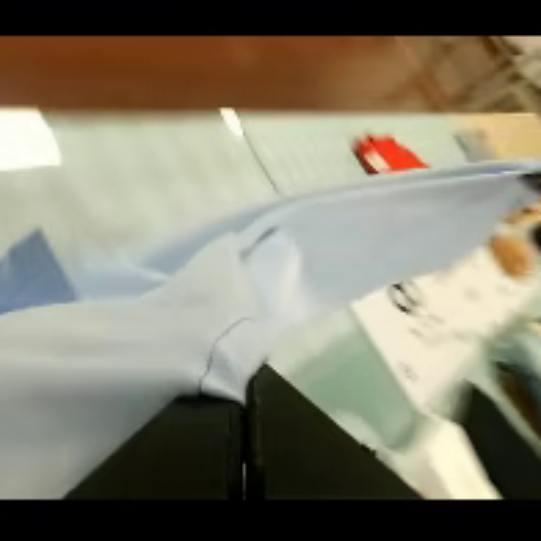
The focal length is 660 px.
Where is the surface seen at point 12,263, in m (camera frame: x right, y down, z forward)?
(-0.240, -0.006, 0.610)

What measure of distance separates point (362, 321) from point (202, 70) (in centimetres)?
45.0

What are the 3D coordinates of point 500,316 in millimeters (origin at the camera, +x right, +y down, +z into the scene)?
(466, 92, 1354)

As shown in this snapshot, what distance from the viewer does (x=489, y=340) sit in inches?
49.76

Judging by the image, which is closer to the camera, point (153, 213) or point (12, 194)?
point (12, 194)

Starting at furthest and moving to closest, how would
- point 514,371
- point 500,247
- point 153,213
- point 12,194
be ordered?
point 500,247, point 514,371, point 153,213, point 12,194

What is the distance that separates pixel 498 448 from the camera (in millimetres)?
1034

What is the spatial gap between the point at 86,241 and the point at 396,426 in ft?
1.64

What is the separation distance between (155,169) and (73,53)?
0.569 feet

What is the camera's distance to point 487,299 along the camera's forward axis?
4.426ft

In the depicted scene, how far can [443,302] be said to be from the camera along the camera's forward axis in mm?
1208

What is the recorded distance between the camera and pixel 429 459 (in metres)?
0.90

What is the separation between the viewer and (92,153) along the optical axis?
75.0 centimetres

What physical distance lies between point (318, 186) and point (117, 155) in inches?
16.06

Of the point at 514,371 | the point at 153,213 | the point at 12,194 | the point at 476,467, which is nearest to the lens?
the point at 12,194

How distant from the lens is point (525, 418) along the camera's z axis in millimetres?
1190

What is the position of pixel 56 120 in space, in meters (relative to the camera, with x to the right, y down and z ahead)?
(-0.239, -0.169, 0.738)

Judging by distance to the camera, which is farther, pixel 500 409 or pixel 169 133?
pixel 500 409

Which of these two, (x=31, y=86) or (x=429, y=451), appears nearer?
(x=31, y=86)

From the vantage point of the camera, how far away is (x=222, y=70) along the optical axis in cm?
104.9

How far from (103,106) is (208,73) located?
25.5 cm

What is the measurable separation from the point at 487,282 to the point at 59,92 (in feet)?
3.16

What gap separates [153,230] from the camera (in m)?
0.77
